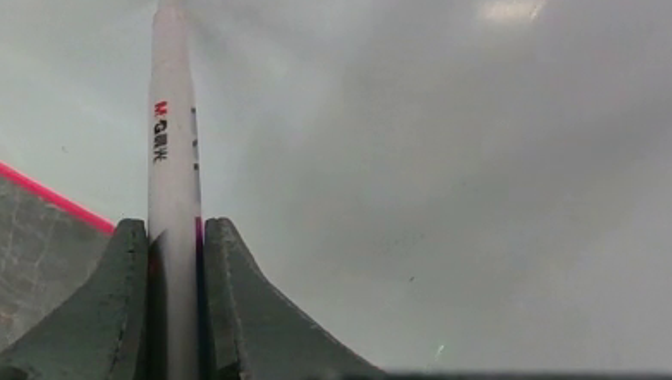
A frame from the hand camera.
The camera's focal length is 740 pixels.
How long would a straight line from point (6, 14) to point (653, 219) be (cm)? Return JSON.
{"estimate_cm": 17.7}
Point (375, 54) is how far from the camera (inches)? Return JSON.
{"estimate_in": 7.1}
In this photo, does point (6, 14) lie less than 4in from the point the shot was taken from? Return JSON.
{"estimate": false}
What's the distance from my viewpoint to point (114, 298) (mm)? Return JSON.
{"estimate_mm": 96}
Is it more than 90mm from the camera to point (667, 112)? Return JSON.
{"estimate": true}
